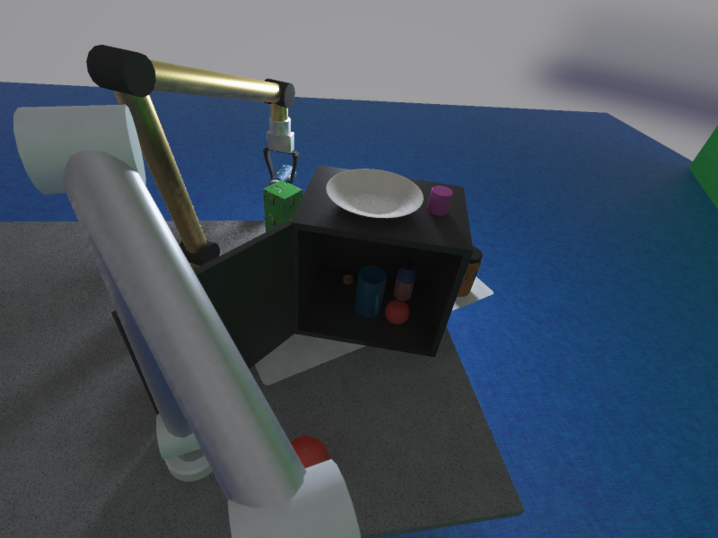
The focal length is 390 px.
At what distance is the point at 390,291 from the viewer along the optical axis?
1076 millimetres

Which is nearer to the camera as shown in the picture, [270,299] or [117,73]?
[117,73]

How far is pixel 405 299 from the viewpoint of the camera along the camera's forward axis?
102.9 centimetres

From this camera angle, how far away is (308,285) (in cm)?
98.5

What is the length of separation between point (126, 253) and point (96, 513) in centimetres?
57.7

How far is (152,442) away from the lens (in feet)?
2.381

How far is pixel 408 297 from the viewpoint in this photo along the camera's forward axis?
103.1cm

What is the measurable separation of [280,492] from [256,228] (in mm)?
1076

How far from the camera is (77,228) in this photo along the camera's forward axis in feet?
3.866

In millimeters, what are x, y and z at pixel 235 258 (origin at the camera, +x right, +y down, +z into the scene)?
(-208, -17, 664)

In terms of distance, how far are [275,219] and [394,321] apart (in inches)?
16.94

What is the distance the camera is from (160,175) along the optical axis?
30.95 inches

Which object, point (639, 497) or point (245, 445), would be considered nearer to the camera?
point (245, 445)

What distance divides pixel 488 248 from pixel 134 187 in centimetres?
273.1

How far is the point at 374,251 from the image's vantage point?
107.5 cm

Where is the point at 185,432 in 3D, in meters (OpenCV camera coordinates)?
(-0.271, 0.256, 0.616)

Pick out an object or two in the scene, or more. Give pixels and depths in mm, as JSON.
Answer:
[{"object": "mug", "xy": [370, 290], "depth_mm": 937}, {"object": "plate", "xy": [374, 193], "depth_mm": 853}, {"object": "cylinder", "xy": [440, 200], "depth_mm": 792}, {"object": "bottle", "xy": [405, 282], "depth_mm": 990}]

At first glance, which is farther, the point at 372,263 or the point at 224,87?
the point at 372,263
